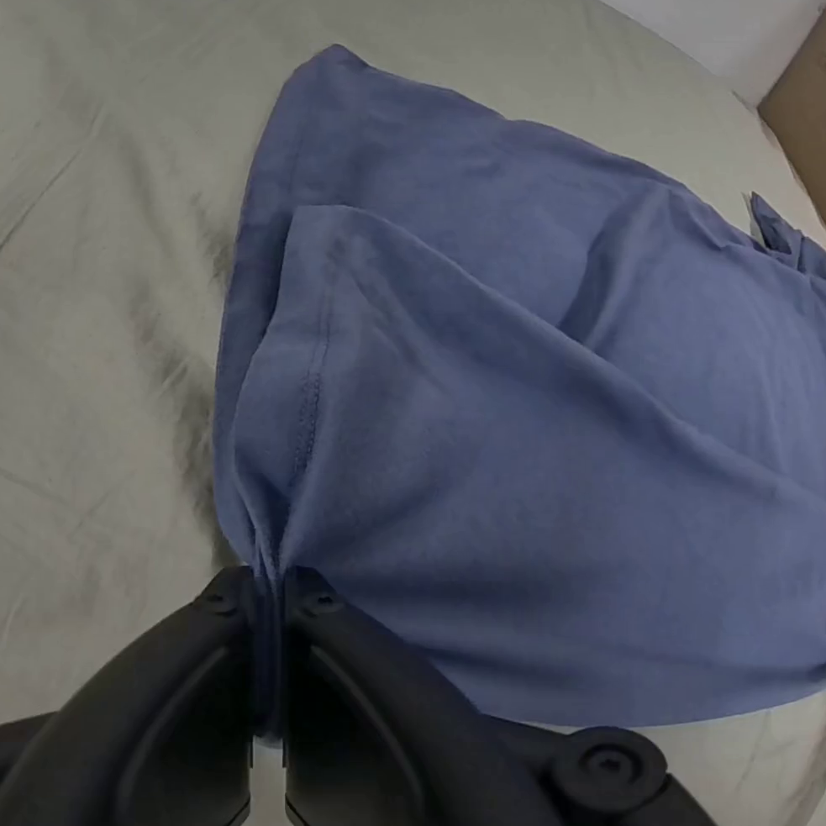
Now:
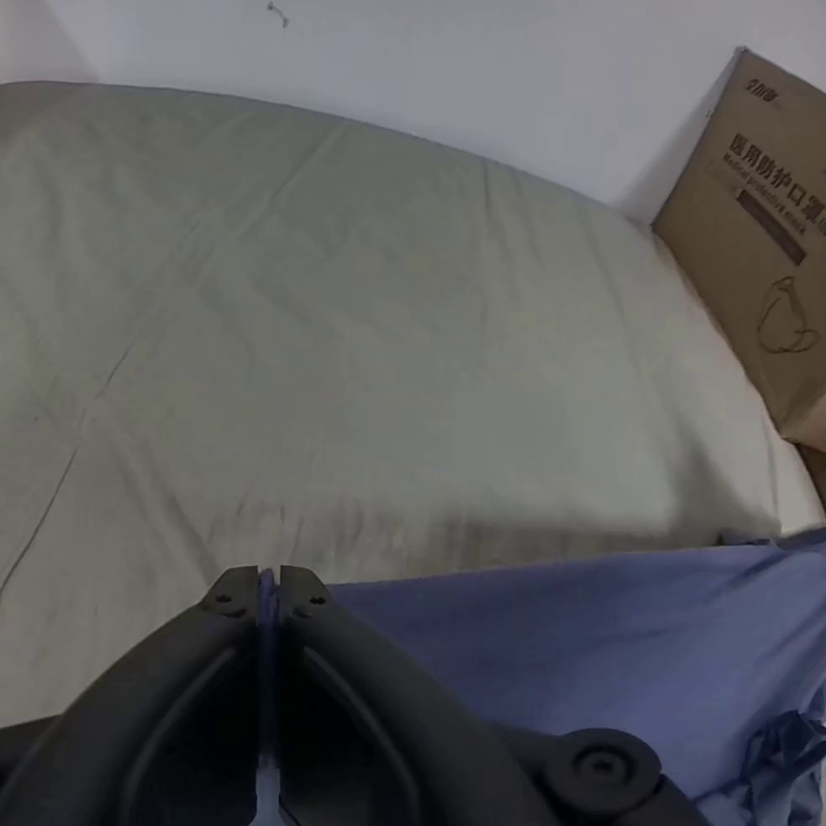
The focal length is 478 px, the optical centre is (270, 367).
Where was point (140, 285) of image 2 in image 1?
[187, 15]
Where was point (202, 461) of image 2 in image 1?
[243, 161]
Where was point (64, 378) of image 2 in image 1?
[81, 87]
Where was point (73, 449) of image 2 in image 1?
[78, 148]
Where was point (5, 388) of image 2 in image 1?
[10, 102]
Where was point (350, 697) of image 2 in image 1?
on the gripper
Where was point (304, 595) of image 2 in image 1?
on the gripper
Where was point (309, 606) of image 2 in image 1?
on the gripper
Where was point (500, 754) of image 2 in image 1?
on the gripper
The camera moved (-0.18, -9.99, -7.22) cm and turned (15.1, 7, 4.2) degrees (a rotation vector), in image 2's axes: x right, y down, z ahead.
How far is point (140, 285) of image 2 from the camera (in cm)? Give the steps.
Match in image 1: (187, 15)
Lens distortion: too large to triangulate
Depth: about 41.0 cm
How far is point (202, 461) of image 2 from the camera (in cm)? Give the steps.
Match in image 1: (243, 161)
Lens distortion: too large to triangulate
Depth: about 30.7 cm
